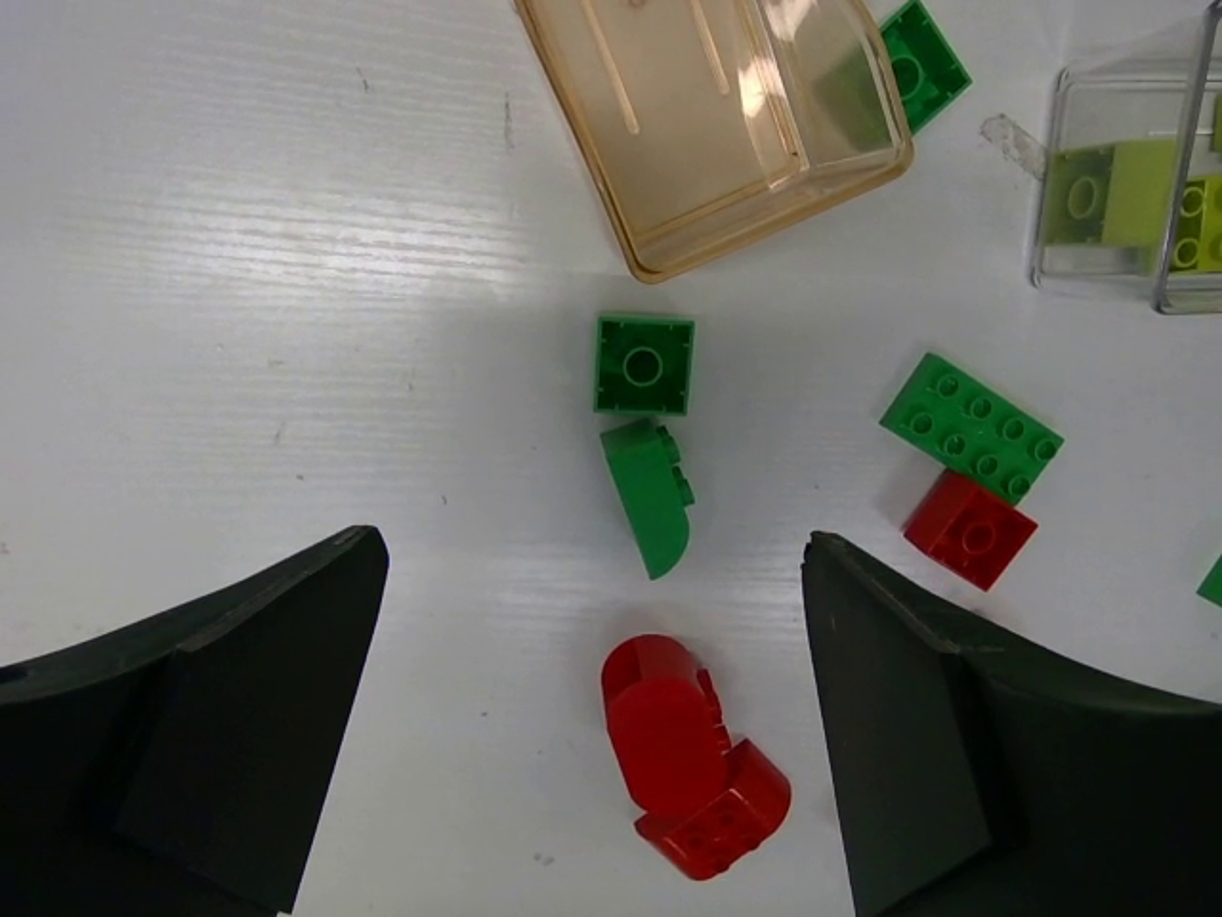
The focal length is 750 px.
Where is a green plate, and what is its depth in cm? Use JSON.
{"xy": [970, 425], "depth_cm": 27.4}
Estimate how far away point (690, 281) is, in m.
0.260
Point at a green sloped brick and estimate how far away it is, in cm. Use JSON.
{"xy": [653, 493], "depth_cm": 24.8}
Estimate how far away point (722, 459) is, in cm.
28.0
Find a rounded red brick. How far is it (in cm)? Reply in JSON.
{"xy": [678, 755], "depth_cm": 27.7}
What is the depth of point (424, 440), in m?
0.269
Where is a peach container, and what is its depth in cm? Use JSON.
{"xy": [707, 115], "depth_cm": 24.5}
